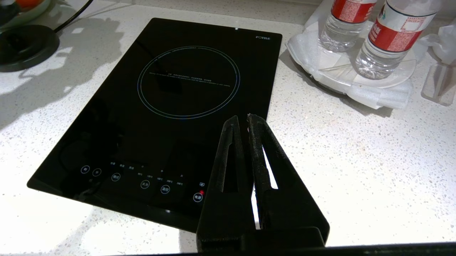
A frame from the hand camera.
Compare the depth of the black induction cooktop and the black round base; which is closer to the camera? Looks like the black induction cooktop.
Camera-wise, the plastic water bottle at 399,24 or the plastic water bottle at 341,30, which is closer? The plastic water bottle at 399,24 is closest.
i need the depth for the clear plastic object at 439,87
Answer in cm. I'd estimate 41.3 centimeters.
